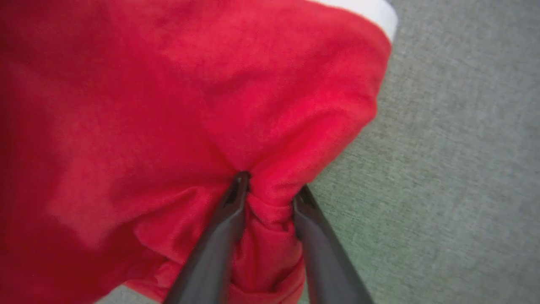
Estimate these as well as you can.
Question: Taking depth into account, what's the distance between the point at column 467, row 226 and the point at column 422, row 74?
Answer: 79 mm

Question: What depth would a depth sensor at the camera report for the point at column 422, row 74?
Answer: 98 mm

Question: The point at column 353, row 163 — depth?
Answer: 99 mm

